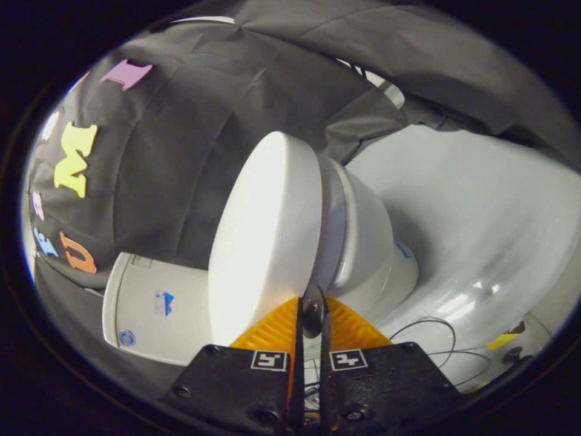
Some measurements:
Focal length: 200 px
How far into the scene is the spot at (352, 143), counting from the camera?
88 centimetres
How far do you reckon the spot at (352, 143) is from the spot at (249, 136)?
50 centimetres
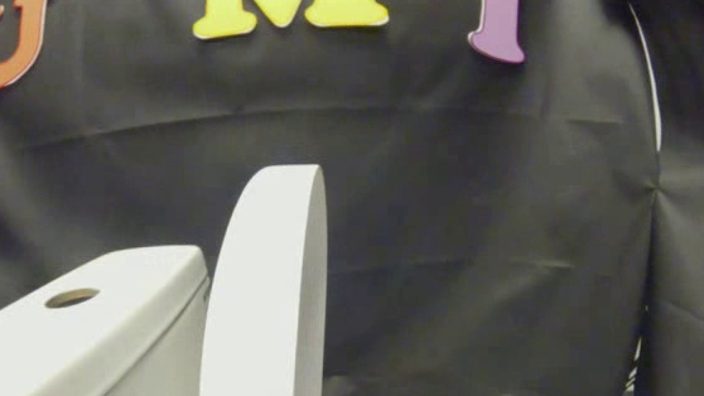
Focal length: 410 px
How far into the scene is the spot at (406, 385), counting from the camera?
98 centimetres
How far do you reckon the white tank located at (47, 365) is from the spot at (20, 244)?
89 centimetres
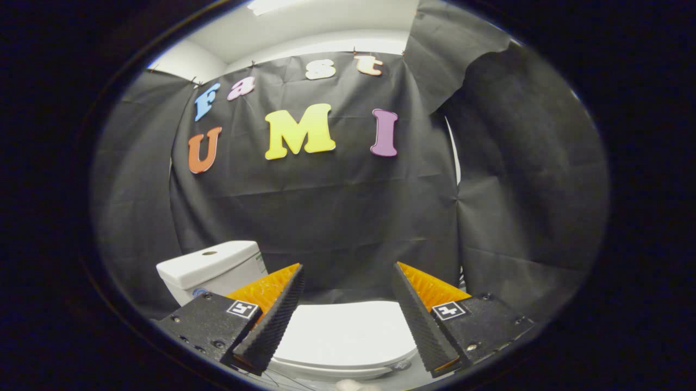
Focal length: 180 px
How far into the scene is the spot at (268, 251), counting from the camera?
93 centimetres
How far do you reckon the spot at (358, 152) is from the spot at (403, 226)?
54 centimetres
